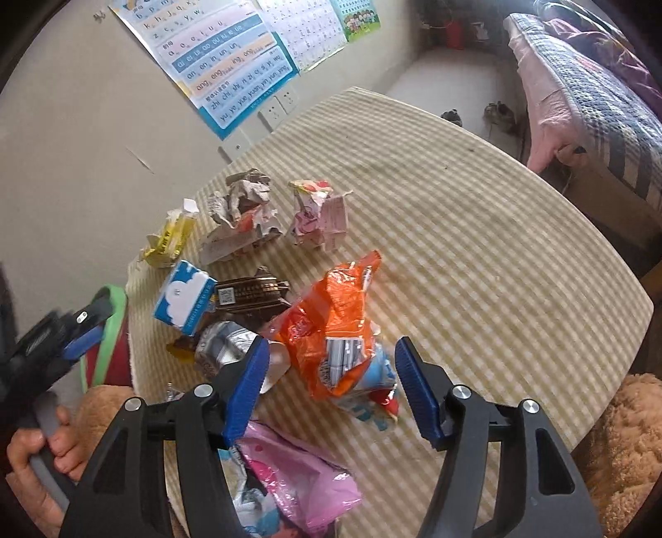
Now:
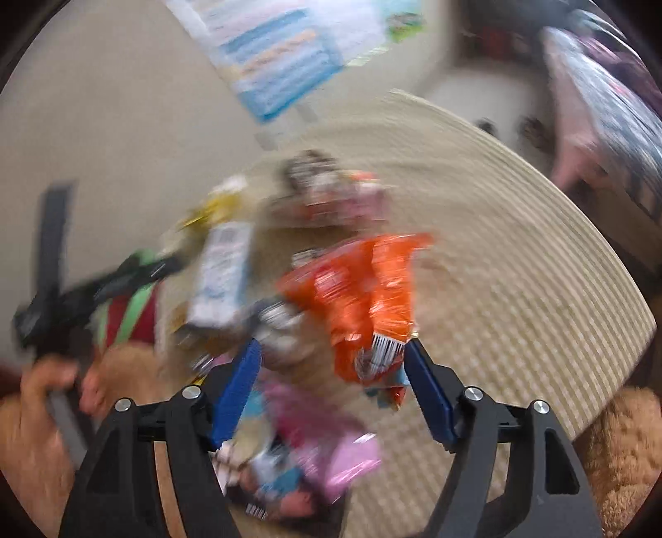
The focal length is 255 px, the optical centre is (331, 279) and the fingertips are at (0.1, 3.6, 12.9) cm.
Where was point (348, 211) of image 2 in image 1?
[305, 226]
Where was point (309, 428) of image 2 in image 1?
[282, 469]
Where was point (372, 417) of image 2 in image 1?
[350, 450]
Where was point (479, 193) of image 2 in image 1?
[449, 189]
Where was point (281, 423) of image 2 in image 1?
[254, 465]
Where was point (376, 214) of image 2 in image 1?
[337, 226]
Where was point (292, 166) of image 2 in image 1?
[240, 184]
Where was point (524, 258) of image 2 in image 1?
[503, 257]
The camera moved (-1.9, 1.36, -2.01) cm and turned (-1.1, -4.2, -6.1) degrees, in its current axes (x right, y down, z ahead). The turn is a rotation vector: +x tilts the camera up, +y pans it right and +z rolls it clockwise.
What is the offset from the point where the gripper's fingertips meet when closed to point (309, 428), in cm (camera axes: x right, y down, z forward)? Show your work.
Same point in image 1: (282, 469)
Lens distortion: too large to triangulate
Estimated depth ~ 15.3 cm
Right of the camera ~ -1.5 cm
Down from the camera ~ 10.2 cm
Offset = (right, down, depth) - fingertips = (-1.5, 10.2, 15.3) - (0.1, 3.6, 12.9) = (-1.6, 6.6, 2.4) cm
Between the fingers? no
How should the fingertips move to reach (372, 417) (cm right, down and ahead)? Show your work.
Same point in image 1: (350, 450)
Lens distortion: too large to triangulate
Estimated depth ~ 17.4 cm
Right of the camera ~ 3.2 cm
Down from the camera ~ 10.7 cm
Offset = (right, down, depth) - fingertips = (3.2, 10.7, 17.4) - (0.1, 3.6, 12.9) = (3.1, 7.1, 4.5) cm
Between the fingers? no
